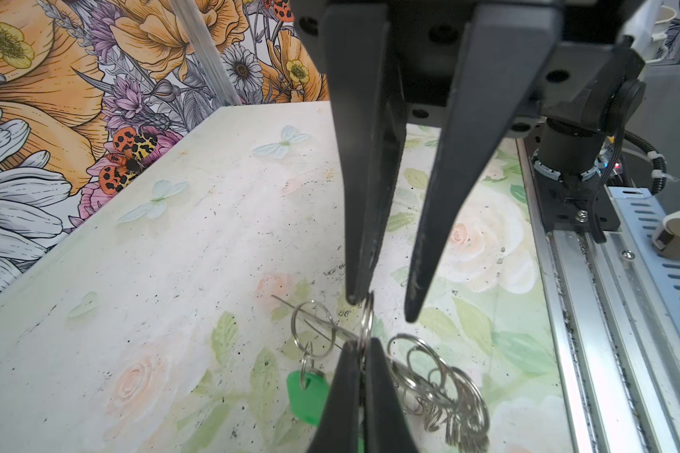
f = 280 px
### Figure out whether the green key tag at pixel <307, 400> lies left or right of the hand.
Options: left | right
left

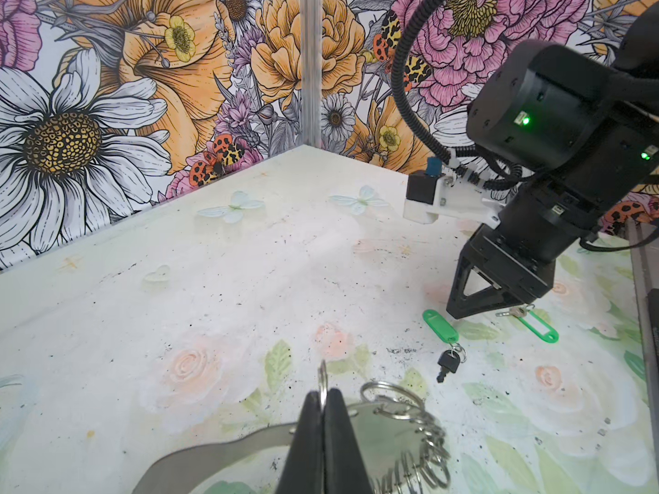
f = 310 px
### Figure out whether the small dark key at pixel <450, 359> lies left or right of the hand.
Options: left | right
right

